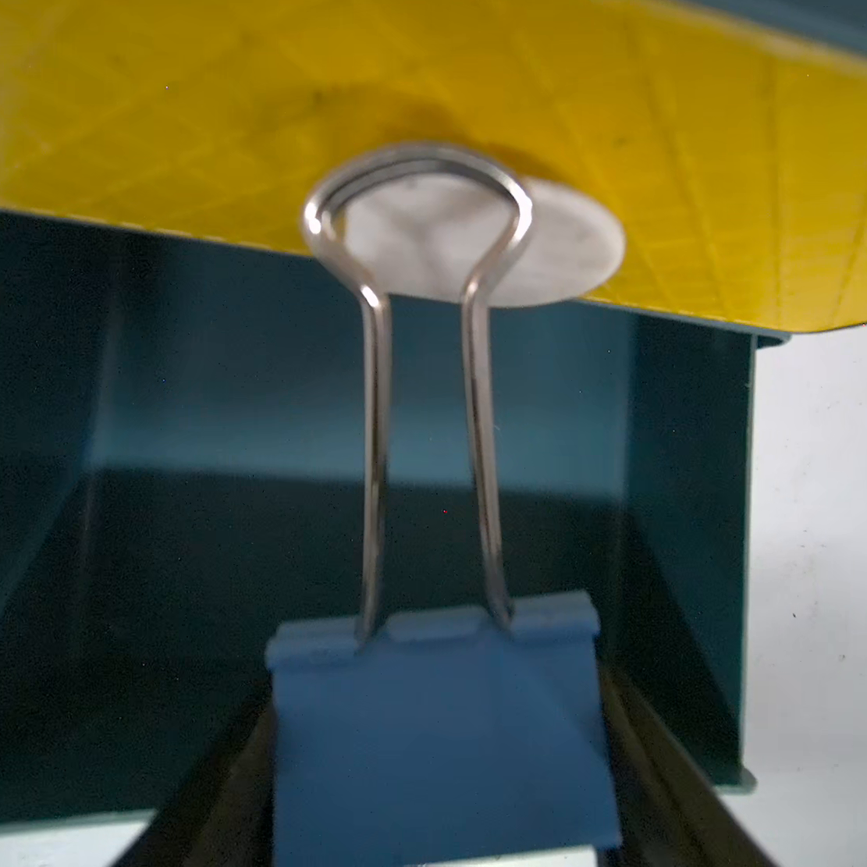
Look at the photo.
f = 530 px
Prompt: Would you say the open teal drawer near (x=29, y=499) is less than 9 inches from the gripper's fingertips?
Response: yes

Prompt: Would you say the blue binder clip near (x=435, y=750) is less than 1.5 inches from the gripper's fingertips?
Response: yes

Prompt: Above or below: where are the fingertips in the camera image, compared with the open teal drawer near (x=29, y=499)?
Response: below

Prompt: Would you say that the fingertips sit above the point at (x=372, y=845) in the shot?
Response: yes

